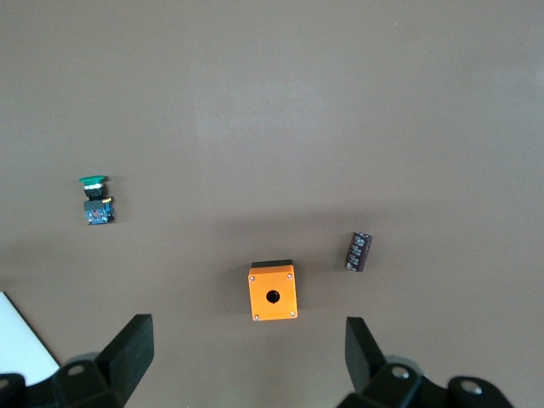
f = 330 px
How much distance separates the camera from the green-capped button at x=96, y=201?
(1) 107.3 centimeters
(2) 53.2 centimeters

(2)

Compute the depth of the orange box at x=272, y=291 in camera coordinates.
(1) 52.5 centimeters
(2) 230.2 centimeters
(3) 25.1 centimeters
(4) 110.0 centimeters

(1)

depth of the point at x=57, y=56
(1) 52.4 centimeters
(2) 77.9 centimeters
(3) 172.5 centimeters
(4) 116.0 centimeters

(1)

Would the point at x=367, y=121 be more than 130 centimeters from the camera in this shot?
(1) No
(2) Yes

(1)

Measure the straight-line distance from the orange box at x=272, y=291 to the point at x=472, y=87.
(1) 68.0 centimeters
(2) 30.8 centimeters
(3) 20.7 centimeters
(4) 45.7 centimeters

(4)

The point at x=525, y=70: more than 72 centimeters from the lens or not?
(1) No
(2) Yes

(1)

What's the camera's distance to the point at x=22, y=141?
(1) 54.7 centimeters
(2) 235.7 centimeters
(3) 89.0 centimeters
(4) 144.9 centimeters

(1)

